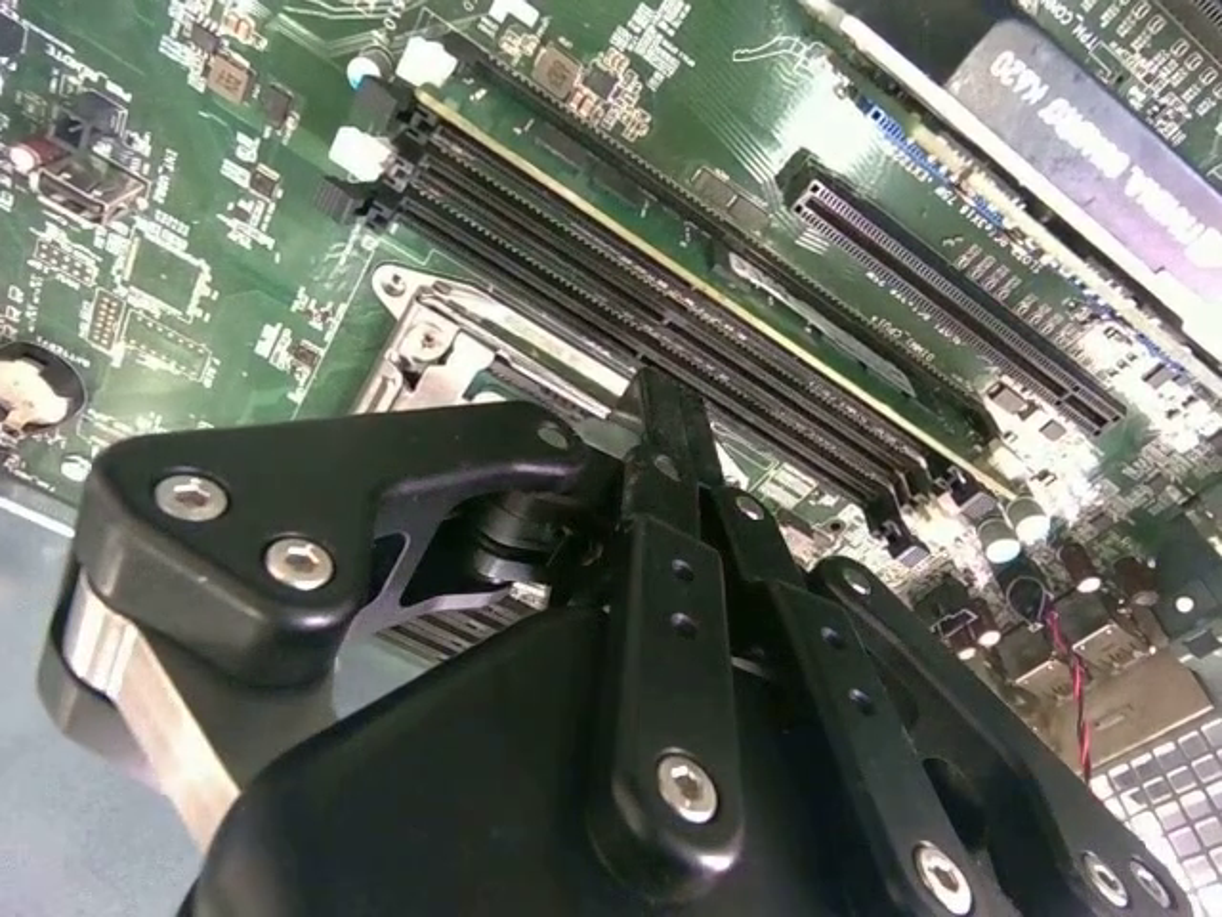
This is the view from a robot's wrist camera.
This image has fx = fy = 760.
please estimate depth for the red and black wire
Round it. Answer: Roughly 19 centimeters
